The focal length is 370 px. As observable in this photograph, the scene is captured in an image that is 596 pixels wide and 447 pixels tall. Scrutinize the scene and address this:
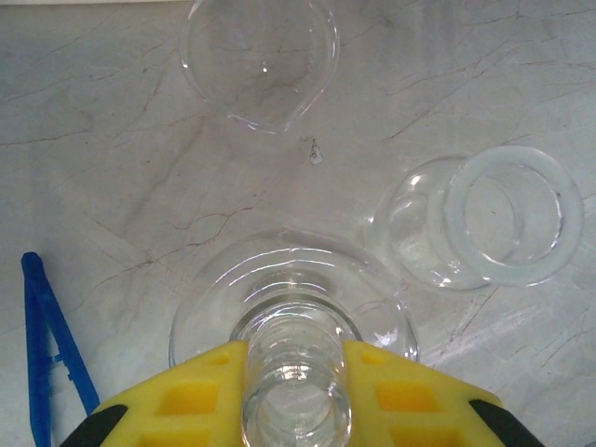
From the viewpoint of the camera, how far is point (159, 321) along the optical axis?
0.160m

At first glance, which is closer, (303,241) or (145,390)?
(145,390)

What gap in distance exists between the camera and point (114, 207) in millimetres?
164

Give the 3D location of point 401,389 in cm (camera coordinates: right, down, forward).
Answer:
(2.0, 3.1, 6.8)

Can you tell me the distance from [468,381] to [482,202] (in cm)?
8.0

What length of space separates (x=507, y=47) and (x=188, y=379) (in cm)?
19.5

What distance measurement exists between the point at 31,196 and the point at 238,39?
0.119m

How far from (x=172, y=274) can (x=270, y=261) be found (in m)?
0.044

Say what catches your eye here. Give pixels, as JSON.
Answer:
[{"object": "round clear glass flask", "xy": [293, 292]}, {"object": "clear glass dish", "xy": [259, 60]}]

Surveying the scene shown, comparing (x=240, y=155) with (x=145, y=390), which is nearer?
(x=145, y=390)

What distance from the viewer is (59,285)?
0.161 meters

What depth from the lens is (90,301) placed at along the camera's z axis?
0.526 feet

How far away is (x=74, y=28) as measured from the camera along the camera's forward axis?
6.70 inches

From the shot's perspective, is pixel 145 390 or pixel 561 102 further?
pixel 561 102

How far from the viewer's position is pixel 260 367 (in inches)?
3.09

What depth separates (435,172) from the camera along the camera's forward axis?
0.546 ft

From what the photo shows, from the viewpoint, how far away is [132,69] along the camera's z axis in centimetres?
16.9

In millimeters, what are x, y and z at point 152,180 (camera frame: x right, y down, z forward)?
(-63, -20, 165)
